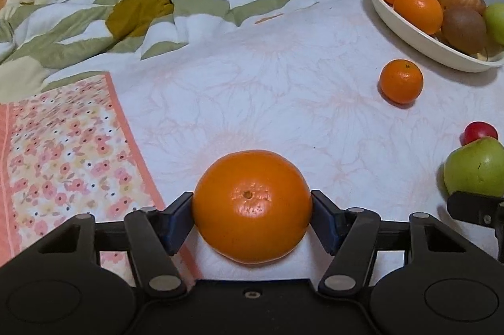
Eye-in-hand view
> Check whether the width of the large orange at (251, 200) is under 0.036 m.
no
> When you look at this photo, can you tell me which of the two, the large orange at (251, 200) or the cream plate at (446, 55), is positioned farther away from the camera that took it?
the cream plate
